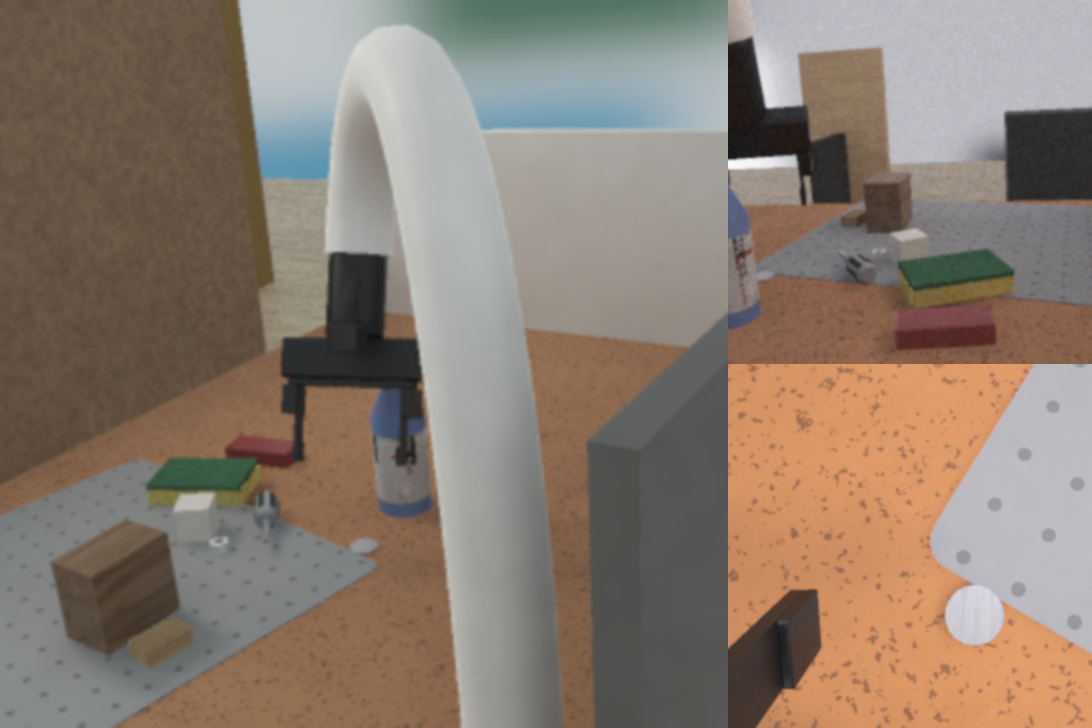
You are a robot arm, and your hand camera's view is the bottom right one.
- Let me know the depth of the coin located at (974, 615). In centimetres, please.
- 18.1 cm
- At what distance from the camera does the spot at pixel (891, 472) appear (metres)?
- 0.200 m
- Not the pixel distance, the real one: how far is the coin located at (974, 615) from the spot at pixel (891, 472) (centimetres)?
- 7.5 cm
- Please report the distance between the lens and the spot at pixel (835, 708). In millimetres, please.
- 186 mm
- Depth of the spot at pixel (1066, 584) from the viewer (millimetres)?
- 180 mm
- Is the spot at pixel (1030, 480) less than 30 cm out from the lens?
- yes
